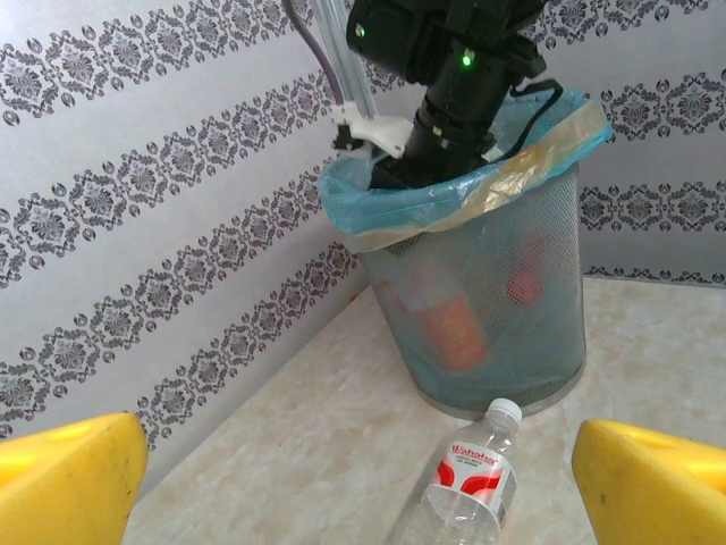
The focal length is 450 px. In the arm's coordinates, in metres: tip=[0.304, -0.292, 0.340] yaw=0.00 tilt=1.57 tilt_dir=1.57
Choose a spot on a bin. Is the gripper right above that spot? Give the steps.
Bin: pixel (545, 342)
Spot straight below the gripper: below the picture
Gap right in the picture ≈ 0.120 m
Gap up in the picture ≈ 0.297 m
Picture right, in the arm's axes = (cos(yaw), sin(yaw)) = (cos(0.00), sin(0.00)) = (1.000, 0.000)
Picture up, in the arm's axes = (-sin(yaw), cos(yaw)) = (0.000, 1.000)
Move = gap right × picture right + gap up × picture up = 0.120 × (1.000, 0.000) + 0.297 × (0.000, 1.000) = (0.120, 0.297) m
Target = tip + move = (0.304, -0.292) + (0.120, 0.297) = (0.424, 0.005) m
Length of the move = √(0.120² + 0.297²) = 0.320 m
Lined up (within 0.02 m)? 0.320 ≥ 0.02, so no
